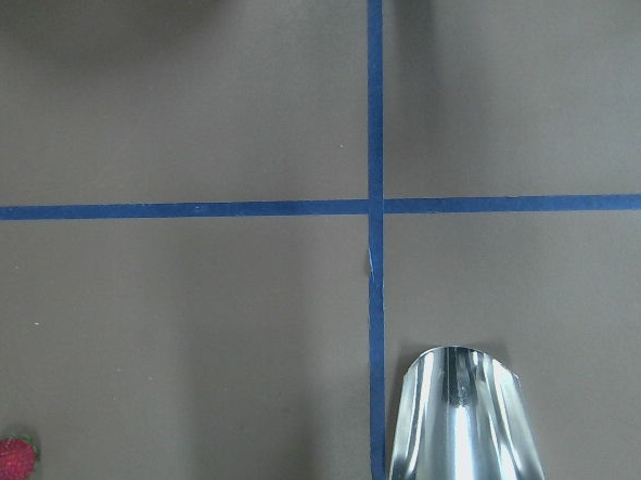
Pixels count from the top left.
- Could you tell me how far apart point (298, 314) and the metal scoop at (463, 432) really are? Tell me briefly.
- approx 12.7cm
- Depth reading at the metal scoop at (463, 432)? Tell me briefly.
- Its depth is about 30.9cm.
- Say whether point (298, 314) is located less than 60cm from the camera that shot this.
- Yes
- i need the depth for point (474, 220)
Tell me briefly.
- It's about 32.9cm away.
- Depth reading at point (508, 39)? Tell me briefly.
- Roughly 32.8cm.
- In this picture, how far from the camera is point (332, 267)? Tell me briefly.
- It's 33.7cm away.
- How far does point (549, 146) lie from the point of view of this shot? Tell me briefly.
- Maybe 32.6cm.
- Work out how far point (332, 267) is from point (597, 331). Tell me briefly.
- Estimated: 17.5cm.
